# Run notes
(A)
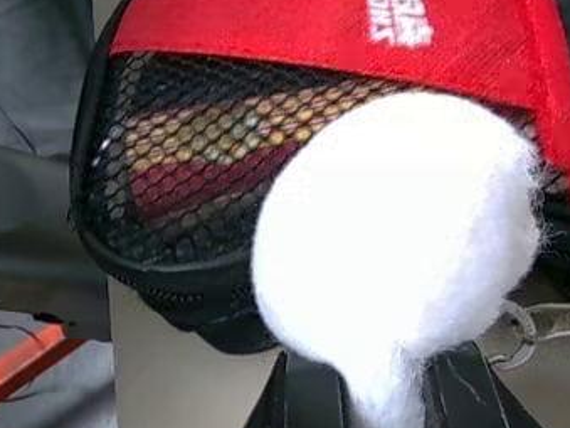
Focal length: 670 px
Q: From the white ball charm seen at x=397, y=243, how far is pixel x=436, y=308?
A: 0.9 centimeters.
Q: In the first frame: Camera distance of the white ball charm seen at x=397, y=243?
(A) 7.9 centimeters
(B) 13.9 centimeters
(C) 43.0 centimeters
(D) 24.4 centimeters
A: A
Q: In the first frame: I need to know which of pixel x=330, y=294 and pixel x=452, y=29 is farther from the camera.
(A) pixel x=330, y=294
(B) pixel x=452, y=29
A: B
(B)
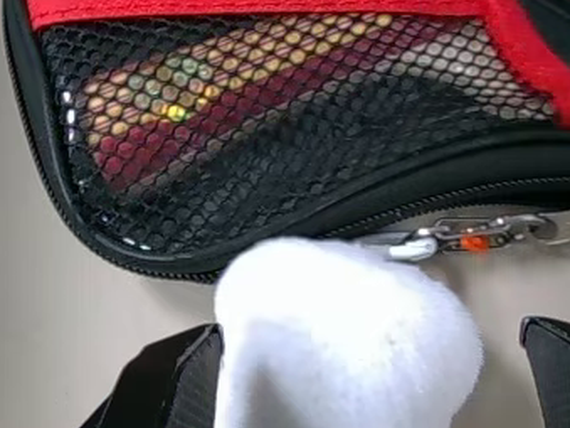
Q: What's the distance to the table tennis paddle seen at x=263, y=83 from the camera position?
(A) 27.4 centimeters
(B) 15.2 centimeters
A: B
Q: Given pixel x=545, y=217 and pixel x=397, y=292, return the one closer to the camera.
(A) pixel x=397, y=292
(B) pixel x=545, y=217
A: A
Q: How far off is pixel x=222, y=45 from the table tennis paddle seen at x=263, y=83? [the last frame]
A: 1.4 centimeters.
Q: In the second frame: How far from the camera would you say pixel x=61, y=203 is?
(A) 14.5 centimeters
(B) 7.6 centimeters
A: A
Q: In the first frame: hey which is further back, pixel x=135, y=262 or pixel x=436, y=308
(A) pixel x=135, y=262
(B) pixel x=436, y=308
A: A
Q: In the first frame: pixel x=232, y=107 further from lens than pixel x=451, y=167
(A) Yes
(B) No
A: A
